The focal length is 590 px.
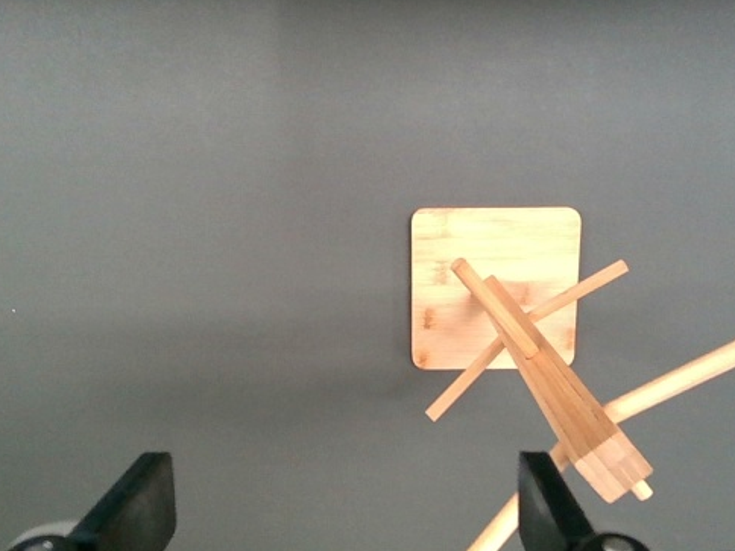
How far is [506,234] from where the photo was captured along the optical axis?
0.57 meters

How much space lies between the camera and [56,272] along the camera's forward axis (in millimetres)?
598

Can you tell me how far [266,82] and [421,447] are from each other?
0.40 metres

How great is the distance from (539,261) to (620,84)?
0.18m

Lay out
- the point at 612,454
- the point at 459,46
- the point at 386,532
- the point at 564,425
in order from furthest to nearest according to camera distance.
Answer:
the point at 386,532
the point at 459,46
the point at 564,425
the point at 612,454

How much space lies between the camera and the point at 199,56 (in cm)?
55.5

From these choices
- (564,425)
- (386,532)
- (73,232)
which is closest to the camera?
(564,425)

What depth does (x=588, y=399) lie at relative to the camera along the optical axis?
28.6cm

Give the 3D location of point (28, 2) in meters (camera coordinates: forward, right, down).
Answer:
(0.551, -0.322, -0.259)

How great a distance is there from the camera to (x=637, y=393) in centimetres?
26.9

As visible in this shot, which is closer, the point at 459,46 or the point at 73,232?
the point at 459,46

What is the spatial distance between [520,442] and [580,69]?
1.246 feet

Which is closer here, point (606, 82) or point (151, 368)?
point (606, 82)

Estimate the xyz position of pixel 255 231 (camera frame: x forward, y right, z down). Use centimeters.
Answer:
(58.5, -11.1, -4.4)

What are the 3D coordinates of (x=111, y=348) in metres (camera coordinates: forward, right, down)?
(0.611, -0.265, 0.075)

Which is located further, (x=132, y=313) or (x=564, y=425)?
(x=132, y=313)

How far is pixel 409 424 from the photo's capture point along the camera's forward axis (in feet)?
2.03

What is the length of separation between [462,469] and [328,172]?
0.34 metres

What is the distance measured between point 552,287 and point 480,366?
0.16 m

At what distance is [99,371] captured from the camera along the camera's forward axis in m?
0.62

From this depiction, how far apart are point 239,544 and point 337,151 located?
43.9cm

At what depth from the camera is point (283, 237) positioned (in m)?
0.58

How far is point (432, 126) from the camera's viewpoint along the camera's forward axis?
0.56 metres
